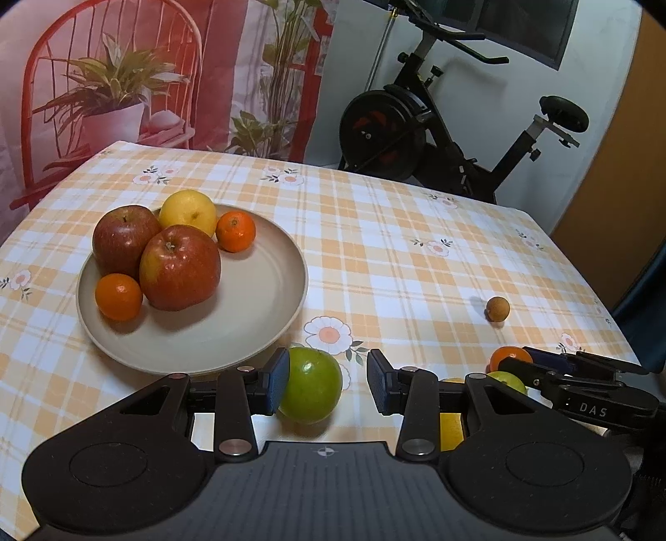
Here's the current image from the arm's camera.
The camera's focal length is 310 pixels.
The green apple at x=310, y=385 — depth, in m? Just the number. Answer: 0.17
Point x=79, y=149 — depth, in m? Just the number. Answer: 0.42
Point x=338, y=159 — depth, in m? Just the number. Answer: 1.73
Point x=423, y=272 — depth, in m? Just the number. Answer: 0.34
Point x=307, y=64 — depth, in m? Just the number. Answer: 0.82
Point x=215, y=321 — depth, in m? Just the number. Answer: 0.23
